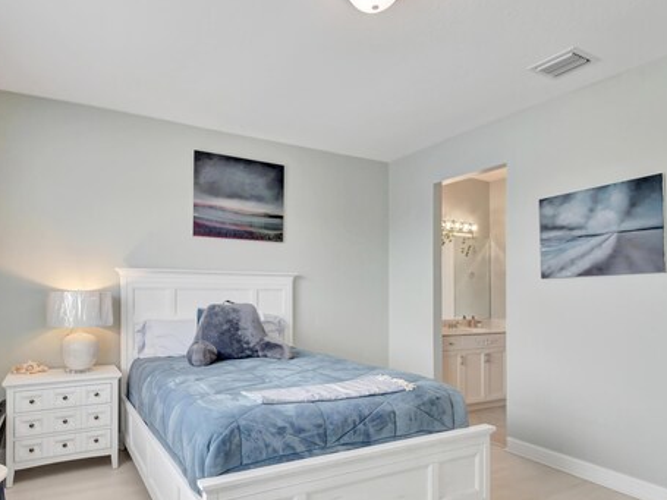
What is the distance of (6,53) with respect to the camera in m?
2.64

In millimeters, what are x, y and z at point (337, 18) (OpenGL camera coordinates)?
(14, 1199, -2452)

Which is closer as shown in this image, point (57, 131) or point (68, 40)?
point (68, 40)

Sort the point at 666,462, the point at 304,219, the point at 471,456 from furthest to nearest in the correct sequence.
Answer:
the point at 304,219
the point at 666,462
the point at 471,456

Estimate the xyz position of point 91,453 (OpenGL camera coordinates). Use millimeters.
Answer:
(-1617, -1361, -2928)

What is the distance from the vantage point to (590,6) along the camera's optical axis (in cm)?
246

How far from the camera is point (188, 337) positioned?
11.6ft

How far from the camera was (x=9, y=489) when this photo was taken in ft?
8.65

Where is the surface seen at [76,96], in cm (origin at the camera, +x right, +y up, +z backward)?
(-189, 113, -328)

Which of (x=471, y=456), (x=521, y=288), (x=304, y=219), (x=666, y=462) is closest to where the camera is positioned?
(x=471, y=456)

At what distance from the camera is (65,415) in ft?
9.32

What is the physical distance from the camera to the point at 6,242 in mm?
3106

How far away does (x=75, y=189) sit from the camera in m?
3.37

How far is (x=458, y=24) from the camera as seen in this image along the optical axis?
256 cm

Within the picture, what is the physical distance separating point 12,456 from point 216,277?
6.20 ft

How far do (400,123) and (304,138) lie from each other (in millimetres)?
895

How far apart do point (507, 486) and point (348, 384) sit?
145 cm

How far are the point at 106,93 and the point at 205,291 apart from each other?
5.56 feet

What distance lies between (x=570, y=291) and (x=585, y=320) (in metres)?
0.22

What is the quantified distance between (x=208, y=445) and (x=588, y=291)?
2.75m

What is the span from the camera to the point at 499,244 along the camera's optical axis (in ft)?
19.5

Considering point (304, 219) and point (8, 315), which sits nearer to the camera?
point (8, 315)
